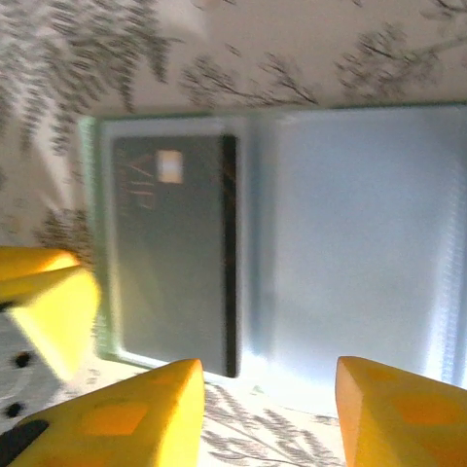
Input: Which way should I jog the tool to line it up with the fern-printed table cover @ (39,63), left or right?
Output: Left
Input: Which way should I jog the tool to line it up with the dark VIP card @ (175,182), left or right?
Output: Left
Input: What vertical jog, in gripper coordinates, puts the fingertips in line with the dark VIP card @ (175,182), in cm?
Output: 2.8 centimetres up
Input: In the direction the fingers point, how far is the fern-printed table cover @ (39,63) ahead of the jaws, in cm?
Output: 11.1 centimetres
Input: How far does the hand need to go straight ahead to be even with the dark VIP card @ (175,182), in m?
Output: 0.071 metres
